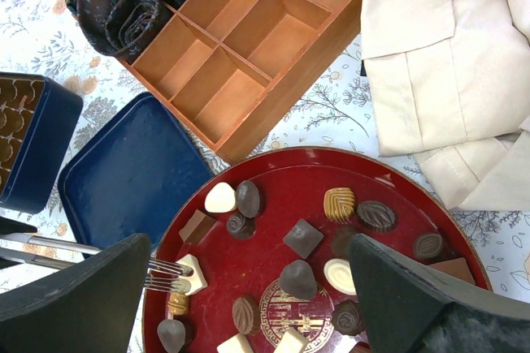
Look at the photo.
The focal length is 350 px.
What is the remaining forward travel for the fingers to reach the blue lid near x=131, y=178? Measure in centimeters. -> 21.5 cm
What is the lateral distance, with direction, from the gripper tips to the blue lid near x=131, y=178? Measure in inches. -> 5.8 in to the left
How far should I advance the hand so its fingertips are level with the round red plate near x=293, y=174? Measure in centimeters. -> 15.8 cm
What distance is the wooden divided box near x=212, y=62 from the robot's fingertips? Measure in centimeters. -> 28.6 cm
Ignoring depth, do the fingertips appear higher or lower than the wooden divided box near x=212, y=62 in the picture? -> lower
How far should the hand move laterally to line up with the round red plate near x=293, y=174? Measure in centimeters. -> 4.3 cm to the right
